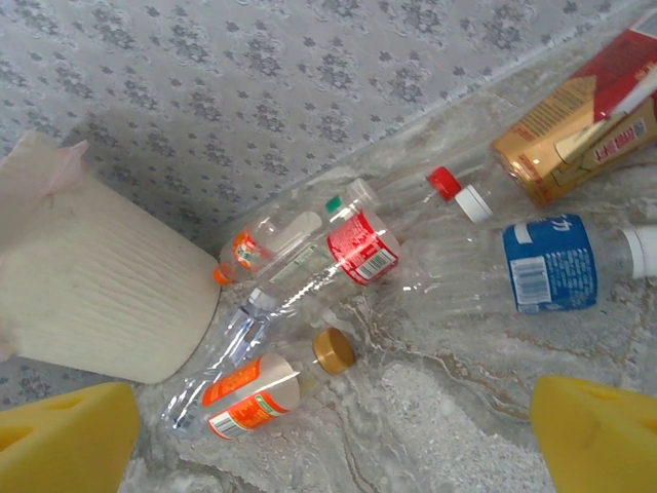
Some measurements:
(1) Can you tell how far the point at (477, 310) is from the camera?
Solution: Approximately 0.317 m.
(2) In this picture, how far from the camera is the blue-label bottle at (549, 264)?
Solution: Approximately 0.237 m.
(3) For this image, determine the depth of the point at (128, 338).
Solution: Approximately 0.495 m.
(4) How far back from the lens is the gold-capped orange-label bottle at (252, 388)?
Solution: Approximately 0.361 m.
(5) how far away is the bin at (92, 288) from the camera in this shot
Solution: Approximately 0.452 m.
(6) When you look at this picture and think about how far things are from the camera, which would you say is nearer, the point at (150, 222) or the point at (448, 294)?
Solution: The point at (448, 294).
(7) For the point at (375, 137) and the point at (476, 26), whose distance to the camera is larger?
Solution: The point at (375, 137).
